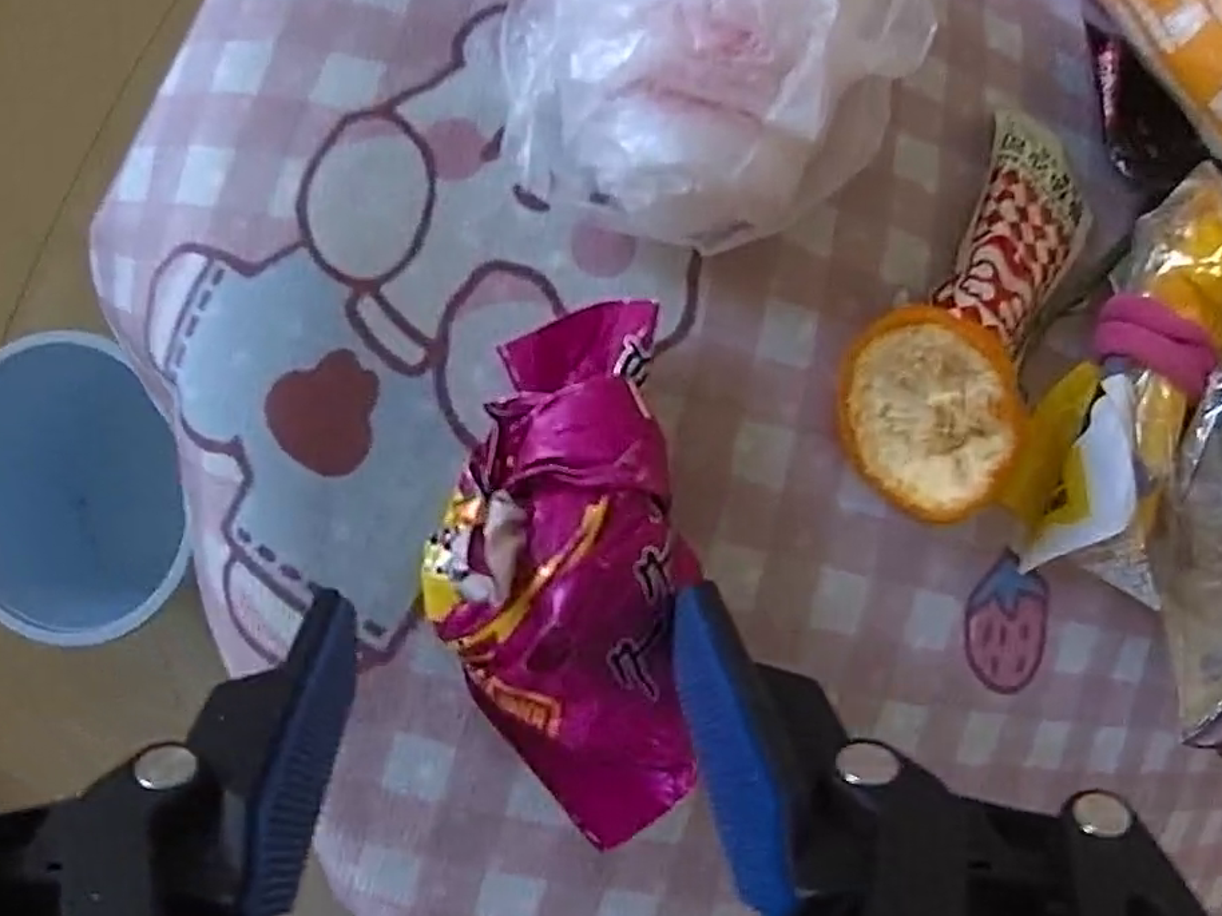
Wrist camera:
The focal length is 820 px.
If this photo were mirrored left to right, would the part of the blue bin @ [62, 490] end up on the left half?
no
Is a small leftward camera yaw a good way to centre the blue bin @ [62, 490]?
yes
